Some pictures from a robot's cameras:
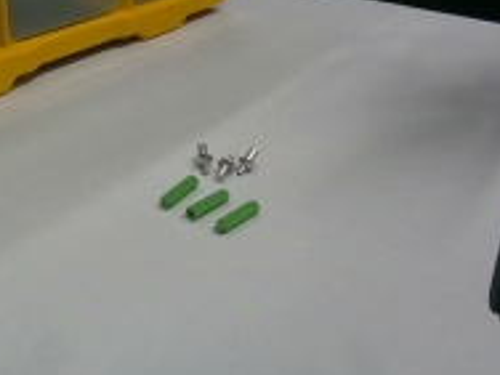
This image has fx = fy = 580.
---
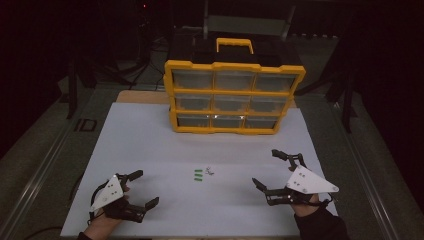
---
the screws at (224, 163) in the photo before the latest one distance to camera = 30cm
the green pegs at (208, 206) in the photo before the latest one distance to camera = 27cm
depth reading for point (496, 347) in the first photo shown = 22cm
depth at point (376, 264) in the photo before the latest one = 25cm
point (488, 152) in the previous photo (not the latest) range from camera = 35cm
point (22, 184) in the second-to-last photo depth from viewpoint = 27cm
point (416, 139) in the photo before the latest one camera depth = 36cm
